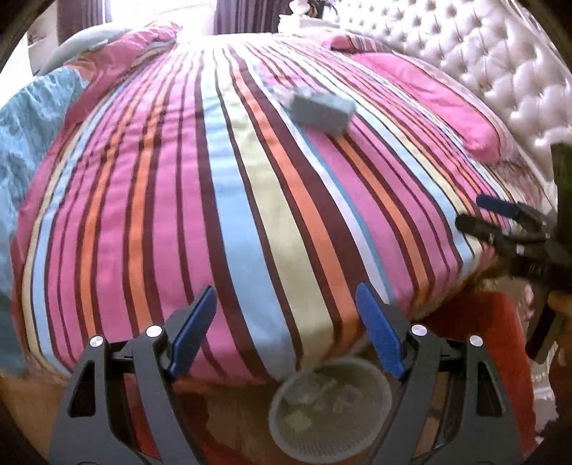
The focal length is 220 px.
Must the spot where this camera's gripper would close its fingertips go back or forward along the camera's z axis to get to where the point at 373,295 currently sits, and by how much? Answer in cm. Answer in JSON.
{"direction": "back", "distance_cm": 3.6}

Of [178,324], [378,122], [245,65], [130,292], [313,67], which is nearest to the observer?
[178,324]

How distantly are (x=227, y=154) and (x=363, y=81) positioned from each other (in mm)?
514

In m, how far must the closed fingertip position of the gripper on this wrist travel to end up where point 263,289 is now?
0.046

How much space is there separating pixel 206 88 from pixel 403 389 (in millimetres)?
495

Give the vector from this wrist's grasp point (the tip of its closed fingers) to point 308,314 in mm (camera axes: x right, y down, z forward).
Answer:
(19, 31, 38)

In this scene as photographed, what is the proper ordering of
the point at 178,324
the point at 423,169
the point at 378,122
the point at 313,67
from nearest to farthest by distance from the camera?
the point at 178,324, the point at 423,169, the point at 378,122, the point at 313,67

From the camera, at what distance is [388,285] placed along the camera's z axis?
0.188 meters

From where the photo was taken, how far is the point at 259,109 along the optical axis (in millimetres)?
311

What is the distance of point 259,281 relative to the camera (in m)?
0.174

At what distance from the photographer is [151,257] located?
0.169 m

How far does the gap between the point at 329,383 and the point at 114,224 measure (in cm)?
55.4

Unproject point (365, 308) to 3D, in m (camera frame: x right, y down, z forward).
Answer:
(0.040, 0.038, 0.100)

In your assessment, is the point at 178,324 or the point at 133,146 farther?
the point at 133,146

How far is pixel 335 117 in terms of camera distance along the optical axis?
0.862 feet

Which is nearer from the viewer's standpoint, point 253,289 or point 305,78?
point 253,289

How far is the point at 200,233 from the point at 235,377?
138 millimetres

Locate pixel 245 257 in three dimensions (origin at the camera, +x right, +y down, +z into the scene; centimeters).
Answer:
(-3.4, 2.0, 18.1)

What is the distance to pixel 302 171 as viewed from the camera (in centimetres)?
24.1

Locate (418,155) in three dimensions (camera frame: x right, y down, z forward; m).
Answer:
(0.223, -0.129, 0.305)

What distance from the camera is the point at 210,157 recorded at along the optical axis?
0.786 feet

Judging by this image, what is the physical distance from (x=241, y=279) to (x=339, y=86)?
487 mm

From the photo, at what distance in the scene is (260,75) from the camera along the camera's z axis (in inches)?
15.89

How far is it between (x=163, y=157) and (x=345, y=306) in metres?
0.265

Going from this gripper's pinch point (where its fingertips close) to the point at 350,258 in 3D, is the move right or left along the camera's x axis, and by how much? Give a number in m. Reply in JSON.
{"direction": "right", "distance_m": 0.059}

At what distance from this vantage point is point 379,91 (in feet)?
1.543

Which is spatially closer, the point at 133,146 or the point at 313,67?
the point at 133,146
